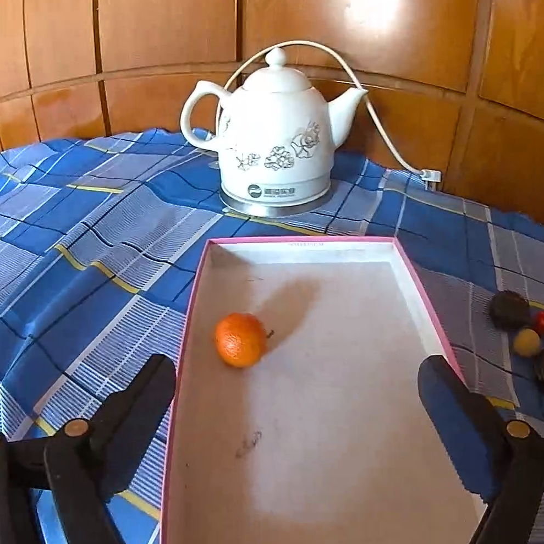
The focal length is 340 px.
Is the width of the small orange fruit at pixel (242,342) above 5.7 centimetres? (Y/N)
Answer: N
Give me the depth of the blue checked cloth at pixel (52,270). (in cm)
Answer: approx. 29.7 centimetres
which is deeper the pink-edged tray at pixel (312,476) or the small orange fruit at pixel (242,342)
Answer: the small orange fruit
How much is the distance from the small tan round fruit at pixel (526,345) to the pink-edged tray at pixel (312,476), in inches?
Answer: approx. 8.6 inches
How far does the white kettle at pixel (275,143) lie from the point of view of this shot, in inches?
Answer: approx. 14.2 inches
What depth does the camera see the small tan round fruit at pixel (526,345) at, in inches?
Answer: approx. 9.9 inches
